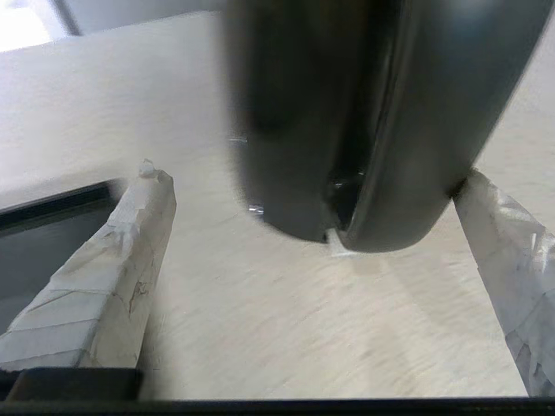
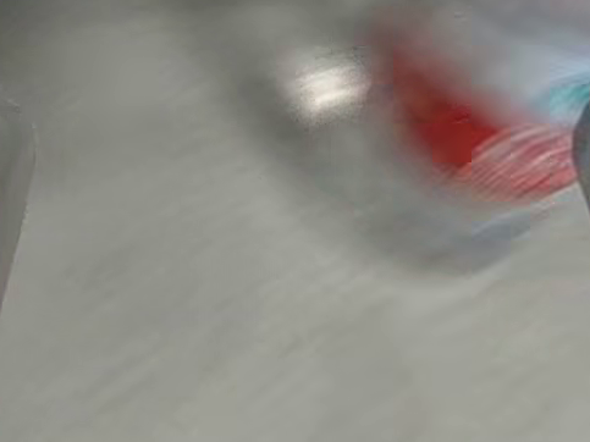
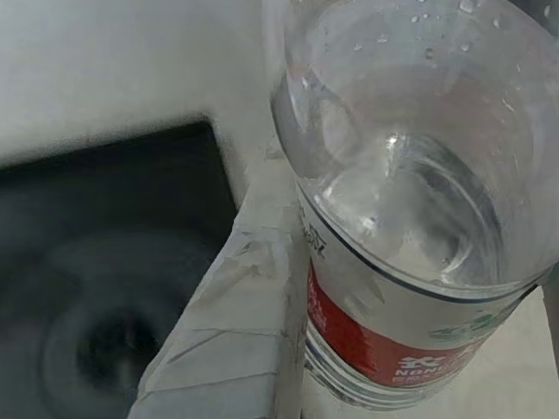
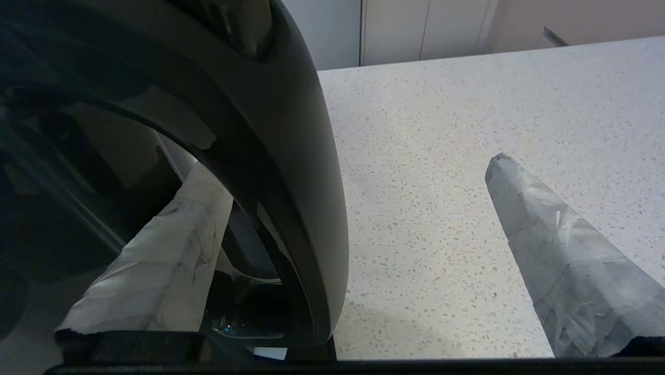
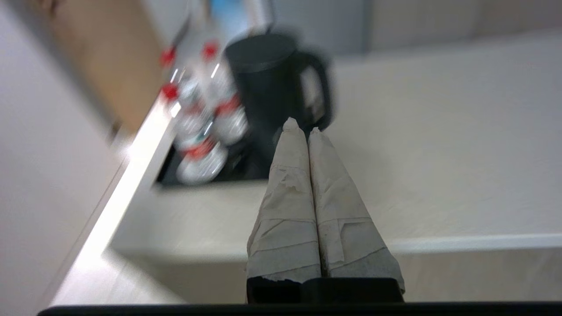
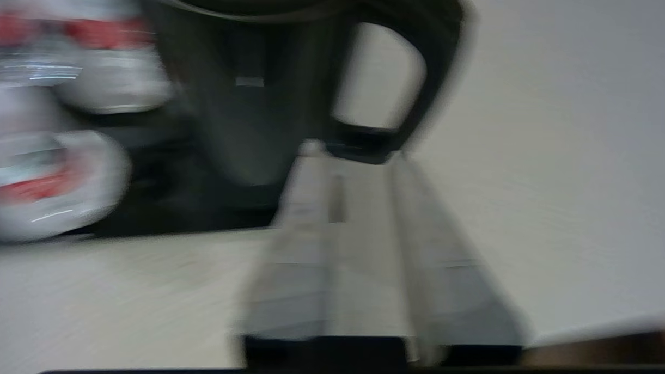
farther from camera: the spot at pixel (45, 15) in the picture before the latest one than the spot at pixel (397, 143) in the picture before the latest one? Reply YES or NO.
YES.
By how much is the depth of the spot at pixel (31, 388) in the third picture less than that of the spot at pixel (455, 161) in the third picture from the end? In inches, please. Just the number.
2.0
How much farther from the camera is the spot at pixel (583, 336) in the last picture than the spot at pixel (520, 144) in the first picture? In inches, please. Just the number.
2.3
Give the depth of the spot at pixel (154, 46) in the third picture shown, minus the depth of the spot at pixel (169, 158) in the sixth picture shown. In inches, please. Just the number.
4.1
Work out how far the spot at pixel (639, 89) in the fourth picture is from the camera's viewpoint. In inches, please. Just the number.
15.6
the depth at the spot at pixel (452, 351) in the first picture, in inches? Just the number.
8.3
